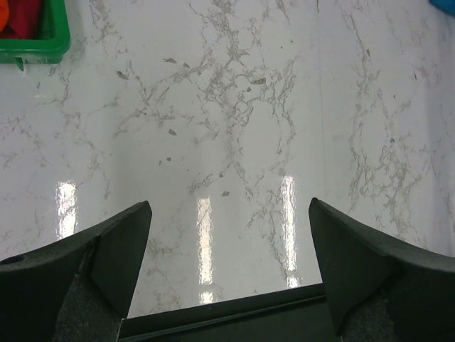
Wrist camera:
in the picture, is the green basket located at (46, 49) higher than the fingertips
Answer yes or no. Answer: yes
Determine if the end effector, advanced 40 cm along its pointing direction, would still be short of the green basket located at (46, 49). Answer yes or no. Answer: no
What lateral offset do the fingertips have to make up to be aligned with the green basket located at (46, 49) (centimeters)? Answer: left by 16.2
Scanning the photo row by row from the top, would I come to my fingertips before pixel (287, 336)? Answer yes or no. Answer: yes
